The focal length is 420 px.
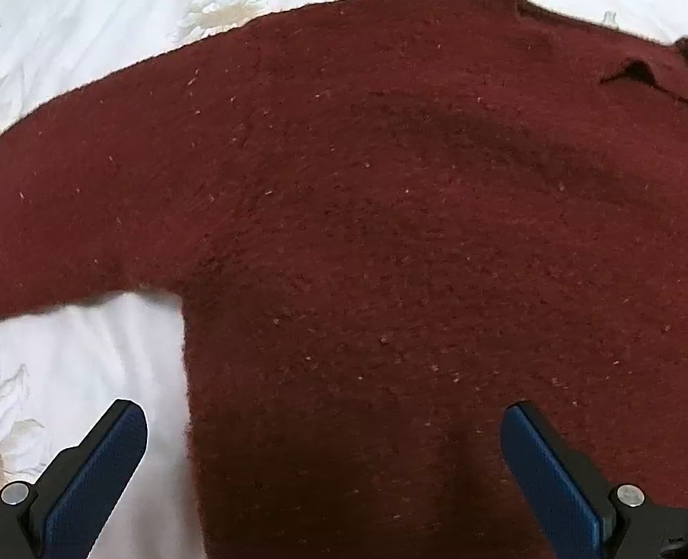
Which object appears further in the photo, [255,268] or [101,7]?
[101,7]

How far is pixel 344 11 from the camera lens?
0.711ft

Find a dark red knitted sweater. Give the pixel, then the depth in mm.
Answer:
(386, 229), 168 mm

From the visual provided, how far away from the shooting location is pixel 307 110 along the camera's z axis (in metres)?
0.19

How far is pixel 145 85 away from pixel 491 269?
215mm

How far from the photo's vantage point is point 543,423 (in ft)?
0.31

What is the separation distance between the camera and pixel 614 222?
163mm

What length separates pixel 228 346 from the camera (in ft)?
0.52

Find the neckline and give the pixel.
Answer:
[659,73]

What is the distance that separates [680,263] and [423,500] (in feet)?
0.52

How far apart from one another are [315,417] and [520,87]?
7.39 inches

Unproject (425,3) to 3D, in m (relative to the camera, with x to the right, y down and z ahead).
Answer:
(0.053, -0.170, 0.216)

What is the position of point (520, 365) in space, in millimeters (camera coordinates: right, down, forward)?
(67, 33, 147)

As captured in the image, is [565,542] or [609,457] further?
[609,457]

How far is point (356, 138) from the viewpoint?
0.18 m

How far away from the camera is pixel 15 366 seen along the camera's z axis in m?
0.17

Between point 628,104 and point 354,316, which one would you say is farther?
point 628,104

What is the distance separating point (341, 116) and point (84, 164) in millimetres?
141

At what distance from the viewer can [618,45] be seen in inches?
8.02
